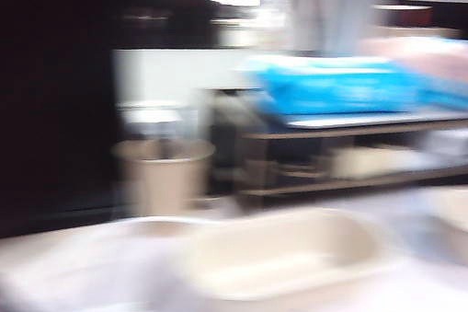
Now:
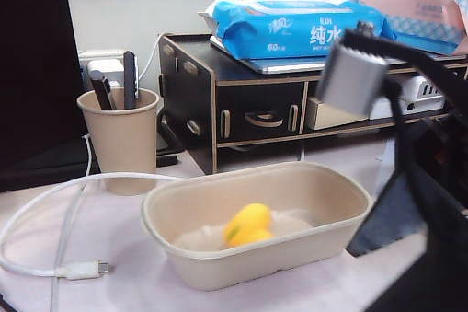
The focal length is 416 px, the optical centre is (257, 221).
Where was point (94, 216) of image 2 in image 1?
[130, 257]
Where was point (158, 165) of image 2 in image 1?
[190, 209]
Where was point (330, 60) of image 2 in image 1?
moved
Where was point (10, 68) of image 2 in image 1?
[65, 121]
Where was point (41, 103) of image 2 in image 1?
[90, 152]
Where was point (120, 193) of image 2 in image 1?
[155, 235]
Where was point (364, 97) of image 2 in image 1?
moved
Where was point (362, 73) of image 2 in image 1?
moved
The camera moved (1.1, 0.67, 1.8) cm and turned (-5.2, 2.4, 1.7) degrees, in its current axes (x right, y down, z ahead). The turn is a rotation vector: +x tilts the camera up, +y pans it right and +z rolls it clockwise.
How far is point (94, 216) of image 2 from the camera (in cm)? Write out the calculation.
Match in image 1: (130, 257)
Lens distortion: small
Without the rotation = (130, 257) rotated by (5.2, -2.4, -1.7) degrees = (112, 223)
Shift in x = 112 − 94 = 18 px
Pixels from centre = 112 − 257 = -145 px
Depth = (focal length × move right − pixels from centre × move ahead) / shift = (416 × 1.1 − (-145) × 1.8) / 18 = (457.6 − (-261)) / 18 = 718.6 / 18 = 39.9 cm
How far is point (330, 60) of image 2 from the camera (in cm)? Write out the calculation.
Match in image 1: it moved, so can't triangulate
Depth ≈ 18.0 cm
